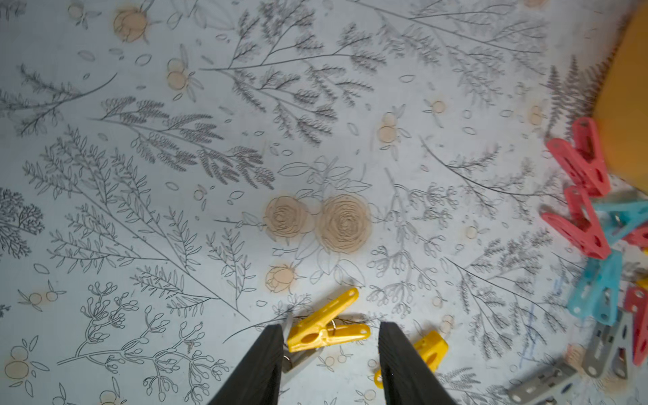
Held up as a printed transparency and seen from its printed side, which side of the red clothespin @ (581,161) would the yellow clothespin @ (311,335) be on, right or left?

Left

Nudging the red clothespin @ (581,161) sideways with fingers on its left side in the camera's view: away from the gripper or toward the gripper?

Away from the gripper

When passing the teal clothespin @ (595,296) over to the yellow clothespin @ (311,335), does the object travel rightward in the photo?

No

